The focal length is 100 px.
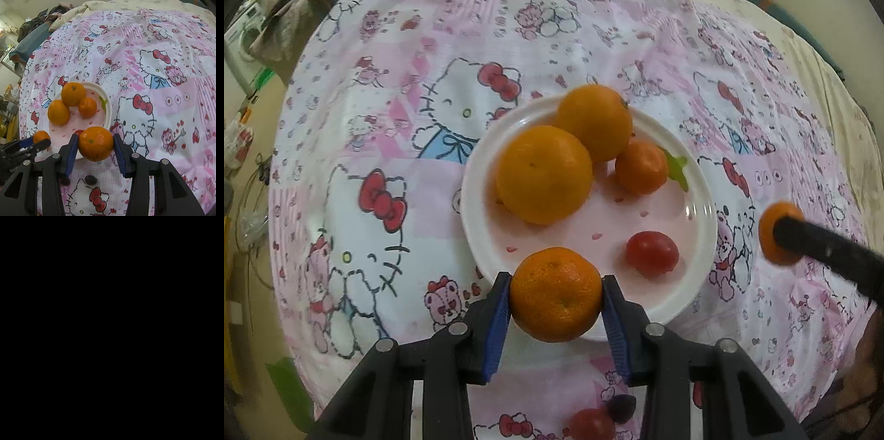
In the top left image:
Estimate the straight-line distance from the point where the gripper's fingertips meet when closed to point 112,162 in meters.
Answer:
0.08

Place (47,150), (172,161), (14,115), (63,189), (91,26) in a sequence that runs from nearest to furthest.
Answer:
(172,161) < (63,189) < (47,150) < (91,26) < (14,115)

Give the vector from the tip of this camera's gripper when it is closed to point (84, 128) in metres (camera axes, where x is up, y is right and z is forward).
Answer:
(-0.007, -0.041, 0.105)

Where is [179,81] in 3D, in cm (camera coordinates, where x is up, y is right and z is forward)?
(5.8, 16.2, 18.3)

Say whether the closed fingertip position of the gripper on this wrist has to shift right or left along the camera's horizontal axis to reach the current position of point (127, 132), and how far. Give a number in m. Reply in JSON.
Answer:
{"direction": "right", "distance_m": 0.051}

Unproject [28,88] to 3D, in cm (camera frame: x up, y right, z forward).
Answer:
(9.7, -36.5, 36.6)

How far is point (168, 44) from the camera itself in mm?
226

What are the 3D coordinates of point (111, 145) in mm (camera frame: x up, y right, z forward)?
(-41, 4, 107)

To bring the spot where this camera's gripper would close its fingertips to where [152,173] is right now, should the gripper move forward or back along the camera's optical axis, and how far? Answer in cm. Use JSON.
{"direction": "back", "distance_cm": 6.4}

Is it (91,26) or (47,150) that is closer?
(47,150)

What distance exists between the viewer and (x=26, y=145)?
16.4 cm

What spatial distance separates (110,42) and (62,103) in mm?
282

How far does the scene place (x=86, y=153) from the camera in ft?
0.34

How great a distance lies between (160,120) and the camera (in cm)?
17.7

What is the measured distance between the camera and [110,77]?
0.854 ft

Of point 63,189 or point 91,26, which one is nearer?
point 63,189

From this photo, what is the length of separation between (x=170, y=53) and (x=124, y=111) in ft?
0.71

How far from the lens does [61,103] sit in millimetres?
228

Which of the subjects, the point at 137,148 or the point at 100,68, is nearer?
the point at 137,148

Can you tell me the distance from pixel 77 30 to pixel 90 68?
349 mm

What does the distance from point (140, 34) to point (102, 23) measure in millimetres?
263

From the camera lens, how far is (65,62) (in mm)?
358

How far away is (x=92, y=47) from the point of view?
321mm

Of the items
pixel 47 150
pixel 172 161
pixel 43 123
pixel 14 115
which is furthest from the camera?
pixel 14 115

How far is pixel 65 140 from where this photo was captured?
232mm

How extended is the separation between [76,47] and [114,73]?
0.24 m

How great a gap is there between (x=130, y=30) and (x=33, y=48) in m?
0.50
